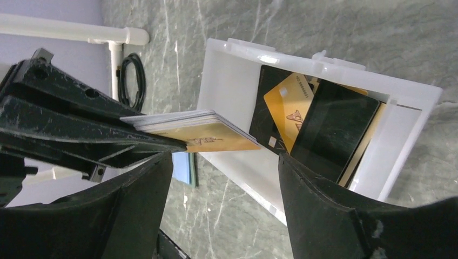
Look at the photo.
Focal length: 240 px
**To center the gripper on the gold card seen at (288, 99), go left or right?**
right

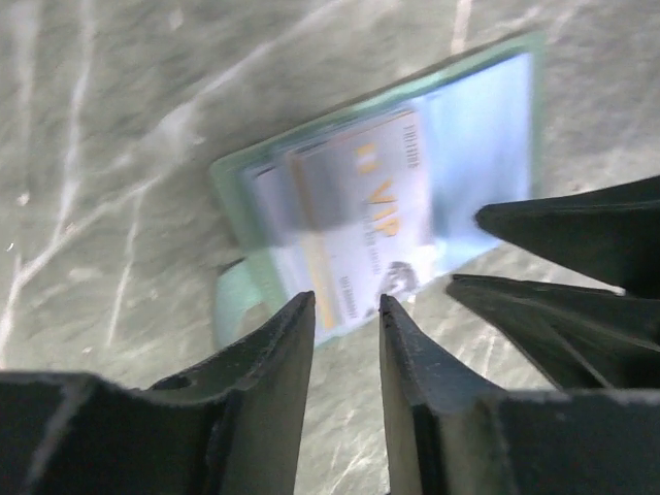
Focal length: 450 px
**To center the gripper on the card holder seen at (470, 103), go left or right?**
right

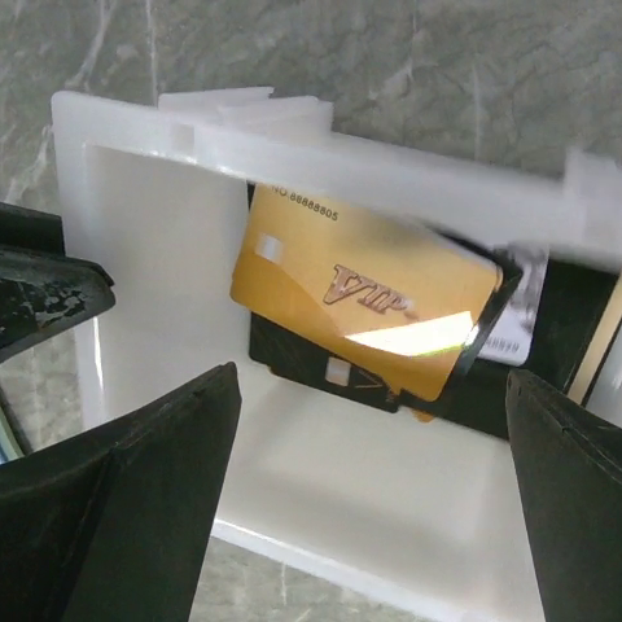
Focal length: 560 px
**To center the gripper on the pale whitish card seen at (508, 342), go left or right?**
right

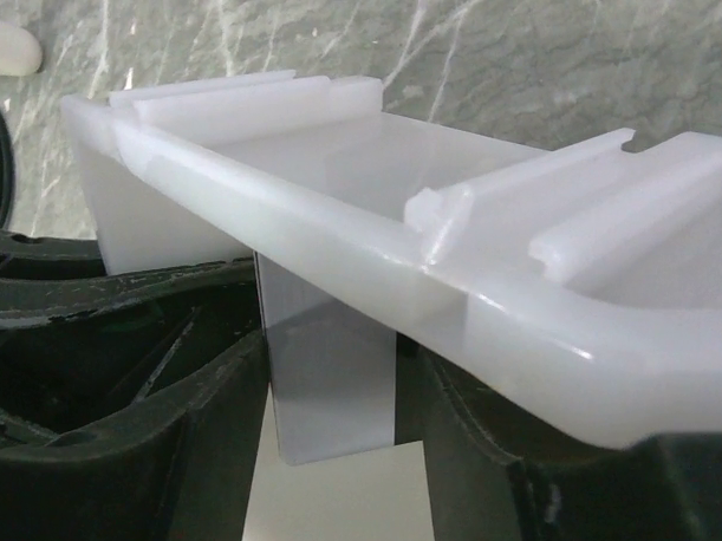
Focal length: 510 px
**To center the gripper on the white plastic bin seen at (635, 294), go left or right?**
right

